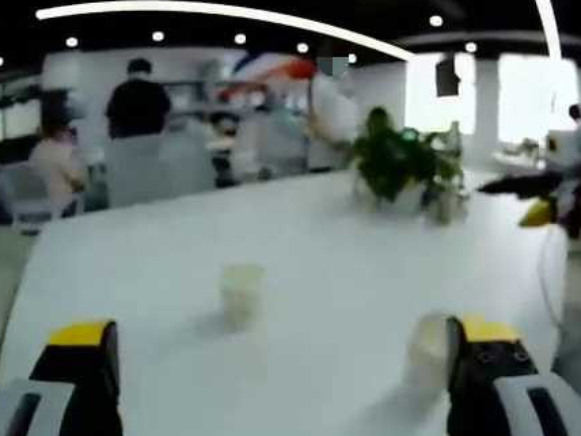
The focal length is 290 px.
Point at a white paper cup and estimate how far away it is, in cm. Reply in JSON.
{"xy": [240, 279], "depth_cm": 39.5}
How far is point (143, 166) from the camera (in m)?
1.044
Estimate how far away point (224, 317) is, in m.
0.429
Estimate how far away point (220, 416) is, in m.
0.249
